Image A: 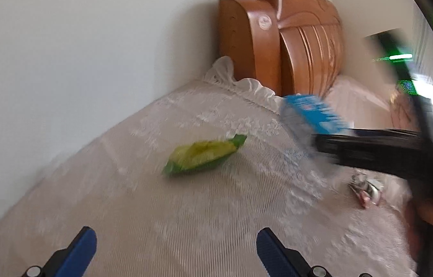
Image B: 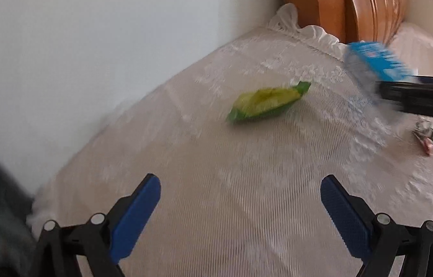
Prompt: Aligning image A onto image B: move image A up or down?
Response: up

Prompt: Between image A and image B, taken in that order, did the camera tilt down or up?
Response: down

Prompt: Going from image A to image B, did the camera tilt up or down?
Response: down

